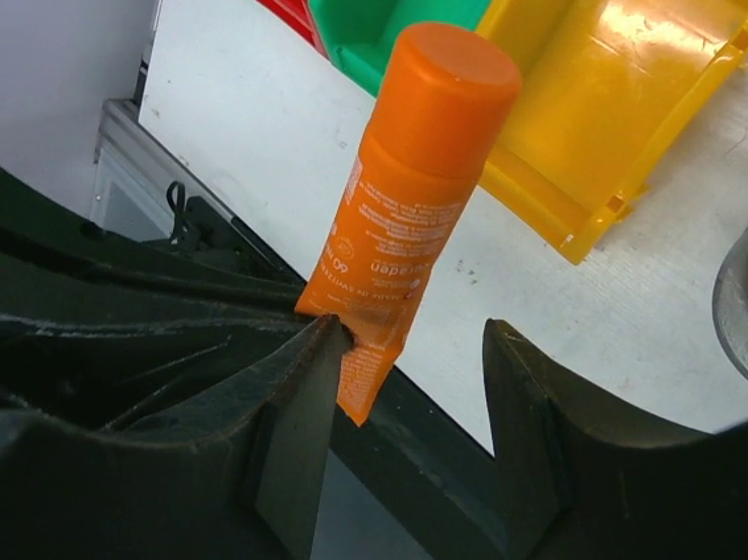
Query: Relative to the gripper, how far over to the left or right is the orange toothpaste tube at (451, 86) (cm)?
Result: That's 0.9 centimeters to the right.
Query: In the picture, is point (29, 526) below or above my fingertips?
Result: In the picture, point (29, 526) is below the fingertips.
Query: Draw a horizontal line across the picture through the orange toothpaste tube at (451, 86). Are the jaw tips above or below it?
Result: The jaw tips appear below the orange toothpaste tube at (451, 86) in the picture.
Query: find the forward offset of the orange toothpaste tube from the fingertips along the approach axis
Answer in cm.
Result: 0.9 centimeters or so.
